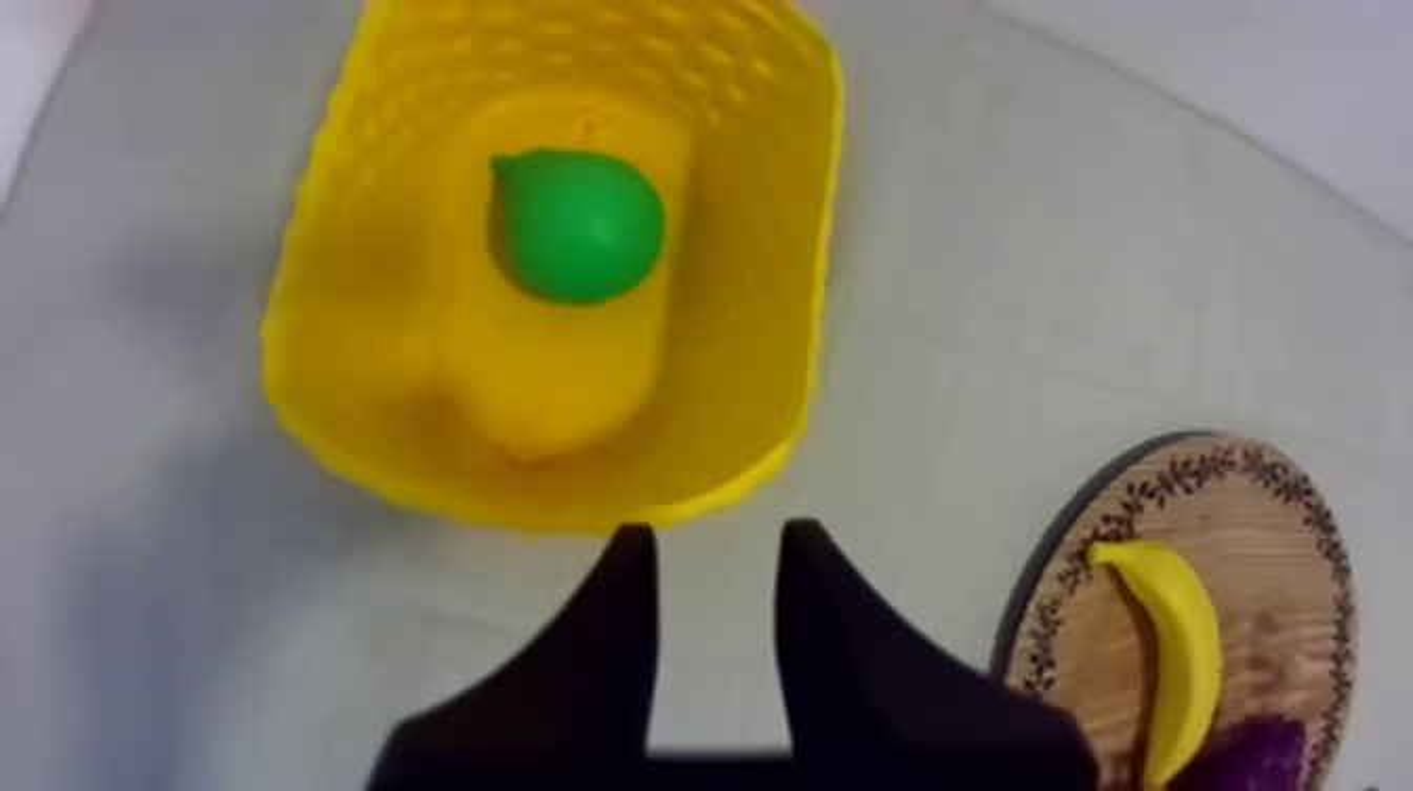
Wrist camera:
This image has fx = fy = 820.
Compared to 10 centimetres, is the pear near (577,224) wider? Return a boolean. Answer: false
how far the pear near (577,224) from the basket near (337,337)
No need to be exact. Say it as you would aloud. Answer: eleven centimetres
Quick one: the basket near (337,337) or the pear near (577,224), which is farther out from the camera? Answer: the pear
